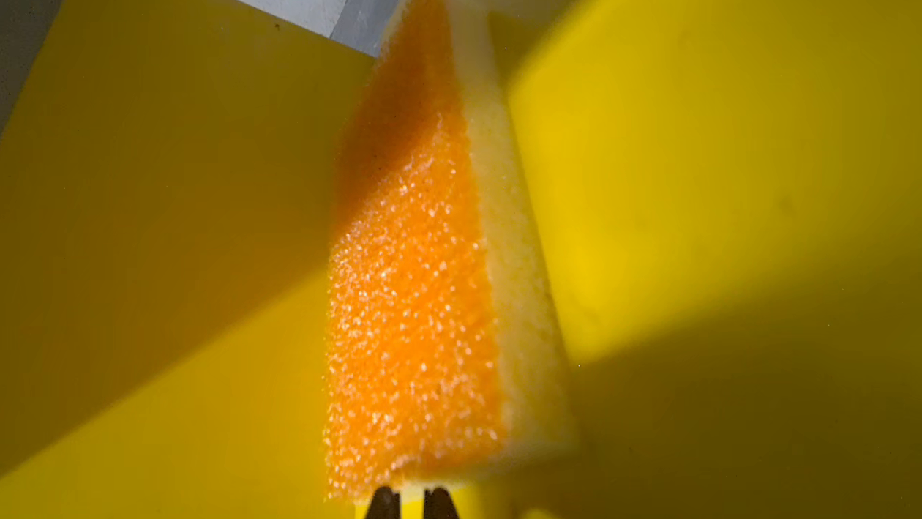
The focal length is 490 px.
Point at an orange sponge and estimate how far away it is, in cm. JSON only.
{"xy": [448, 402], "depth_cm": 8.9}
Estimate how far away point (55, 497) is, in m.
0.122
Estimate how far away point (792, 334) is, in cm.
6.0
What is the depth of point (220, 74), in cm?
19.5
